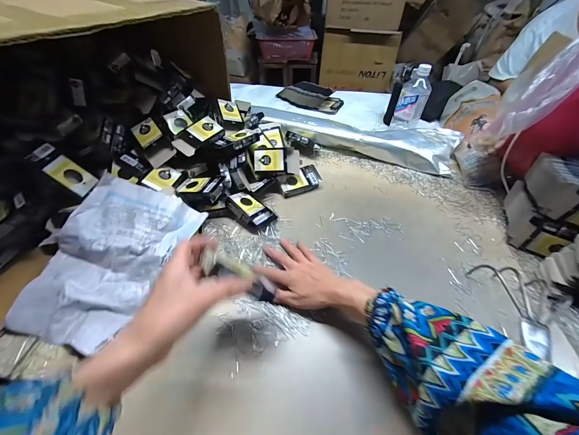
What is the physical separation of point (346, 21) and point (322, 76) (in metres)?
0.44

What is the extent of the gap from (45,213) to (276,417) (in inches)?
18.80

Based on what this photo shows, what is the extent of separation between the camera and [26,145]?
0.38 metres

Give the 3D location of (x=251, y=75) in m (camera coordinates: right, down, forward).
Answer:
(-0.364, -1.352, 2.396)

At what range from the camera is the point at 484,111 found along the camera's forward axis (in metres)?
0.66

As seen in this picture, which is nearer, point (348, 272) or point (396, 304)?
point (396, 304)

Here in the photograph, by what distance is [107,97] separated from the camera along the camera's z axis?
515 mm

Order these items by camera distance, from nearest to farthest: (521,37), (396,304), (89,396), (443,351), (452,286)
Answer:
(89,396), (443,351), (396,304), (452,286), (521,37)

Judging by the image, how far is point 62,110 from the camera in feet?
1.50

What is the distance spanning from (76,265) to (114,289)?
7.4 centimetres

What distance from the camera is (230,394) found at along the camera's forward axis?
0.32m

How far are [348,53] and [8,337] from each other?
7.671 ft

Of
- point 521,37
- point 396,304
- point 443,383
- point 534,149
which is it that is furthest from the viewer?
point 521,37

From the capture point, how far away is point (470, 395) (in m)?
0.20

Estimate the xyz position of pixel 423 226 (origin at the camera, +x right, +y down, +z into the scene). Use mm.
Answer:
(278, 19, 519)

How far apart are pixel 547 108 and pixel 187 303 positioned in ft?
2.08

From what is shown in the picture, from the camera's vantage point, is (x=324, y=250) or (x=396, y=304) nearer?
(x=396, y=304)

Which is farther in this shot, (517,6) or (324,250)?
(517,6)

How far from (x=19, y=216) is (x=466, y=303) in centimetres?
70.4

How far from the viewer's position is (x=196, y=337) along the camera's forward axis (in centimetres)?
35.3

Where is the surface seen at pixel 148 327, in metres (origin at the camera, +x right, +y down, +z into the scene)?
(-0.119, 0.092, 0.211)

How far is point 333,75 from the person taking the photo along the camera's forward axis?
213.6cm

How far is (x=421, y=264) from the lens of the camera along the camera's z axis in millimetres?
469
